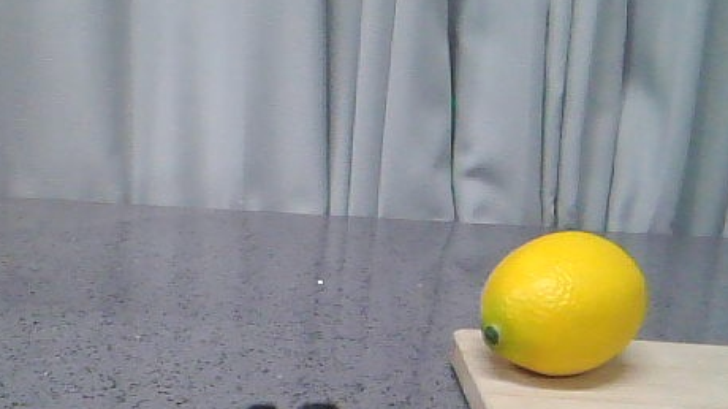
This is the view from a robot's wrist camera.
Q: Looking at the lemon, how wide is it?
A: 78 millimetres
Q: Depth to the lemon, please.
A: 350 millimetres
